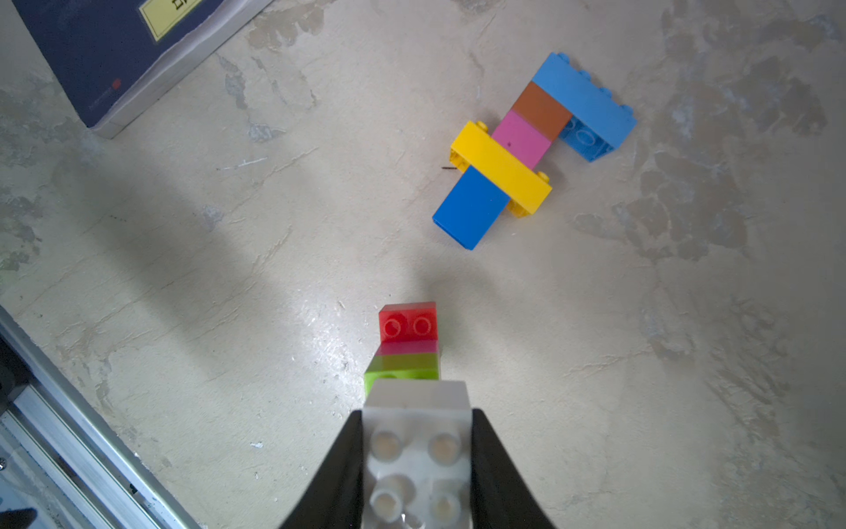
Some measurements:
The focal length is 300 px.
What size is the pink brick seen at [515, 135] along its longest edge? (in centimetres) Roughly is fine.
roughly 3 centimetres
